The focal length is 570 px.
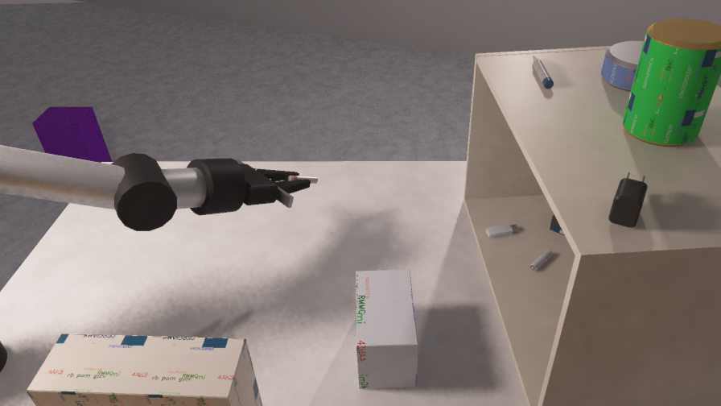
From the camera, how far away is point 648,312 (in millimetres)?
503

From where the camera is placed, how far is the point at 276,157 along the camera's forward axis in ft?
9.339

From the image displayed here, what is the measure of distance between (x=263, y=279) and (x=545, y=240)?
16.58 inches

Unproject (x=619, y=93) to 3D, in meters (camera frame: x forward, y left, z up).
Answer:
(0.681, -0.312, 0.132)

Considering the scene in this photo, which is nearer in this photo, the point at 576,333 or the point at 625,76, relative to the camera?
the point at 576,333

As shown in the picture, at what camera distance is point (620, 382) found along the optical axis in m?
0.565

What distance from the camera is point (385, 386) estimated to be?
0.662 metres

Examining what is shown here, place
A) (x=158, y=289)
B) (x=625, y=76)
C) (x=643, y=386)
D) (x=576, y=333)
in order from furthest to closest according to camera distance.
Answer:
1. (x=158, y=289)
2. (x=625, y=76)
3. (x=643, y=386)
4. (x=576, y=333)

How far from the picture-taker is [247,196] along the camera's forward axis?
715 millimetres

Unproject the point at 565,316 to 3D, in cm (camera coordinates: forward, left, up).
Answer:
(50.2, -18.2, -10.0)

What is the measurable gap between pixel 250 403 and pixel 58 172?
0.316 meters

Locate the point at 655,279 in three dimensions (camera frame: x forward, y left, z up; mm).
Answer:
(479, -250, -65)

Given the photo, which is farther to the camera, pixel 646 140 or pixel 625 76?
pixel 625 76

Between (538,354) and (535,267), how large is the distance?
0.475 ft

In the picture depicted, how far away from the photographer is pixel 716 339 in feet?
1.741

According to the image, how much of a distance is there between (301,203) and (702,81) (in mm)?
612

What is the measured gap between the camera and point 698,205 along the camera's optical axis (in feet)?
1.650

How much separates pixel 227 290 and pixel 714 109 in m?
0.655

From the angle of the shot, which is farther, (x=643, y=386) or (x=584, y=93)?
(x=584, y=93)

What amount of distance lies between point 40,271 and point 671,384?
84.7 cm

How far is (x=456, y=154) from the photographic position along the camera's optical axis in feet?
9.187

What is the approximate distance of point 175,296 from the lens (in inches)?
31.45

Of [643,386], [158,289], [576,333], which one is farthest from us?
[158,289]
